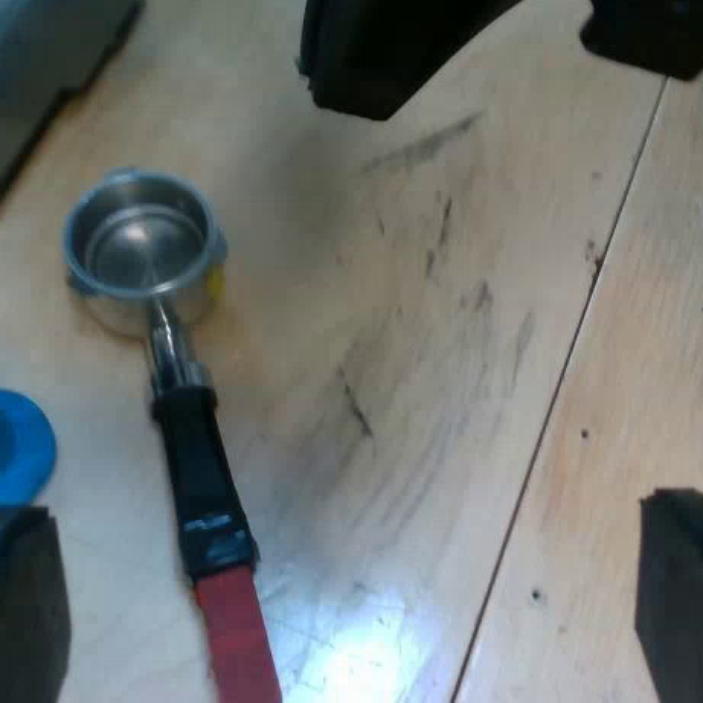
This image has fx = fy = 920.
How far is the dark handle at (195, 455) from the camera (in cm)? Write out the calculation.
Physical size ≈ 7.1 cm
Edge pixels: (178, 387), (223, 569)
Size in the image = √((223 - 178)² + (569 - 387)²) = 187 px
Depth = focal length × physical size / size in the image = 920 × 7.1 / 187 = 34.9 cm
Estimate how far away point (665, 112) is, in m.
0.45
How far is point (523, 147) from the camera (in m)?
0.44
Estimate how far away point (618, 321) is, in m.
0.41
